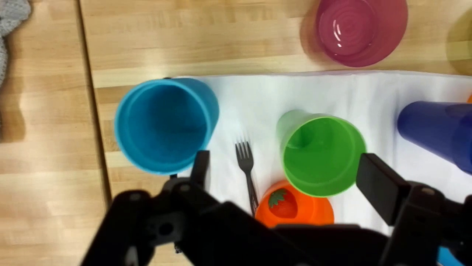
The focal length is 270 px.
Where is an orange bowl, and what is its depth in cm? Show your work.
Position in the image: (313, 212)
Endpoints: (259, 204), (329, 201)
Apparent size = √((329 - 259)² + (204 - 201)²) = 70 px
Actual size ≈ 10.7 cm
Distance = focal length × actual size / apparent size = 270 × 10.7 / 70 = 41.3 cm
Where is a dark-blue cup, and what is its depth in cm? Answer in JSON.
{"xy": [435, 129], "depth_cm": 33.5}
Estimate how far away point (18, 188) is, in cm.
46.7
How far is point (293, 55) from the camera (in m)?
0.42
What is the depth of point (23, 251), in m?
0.49
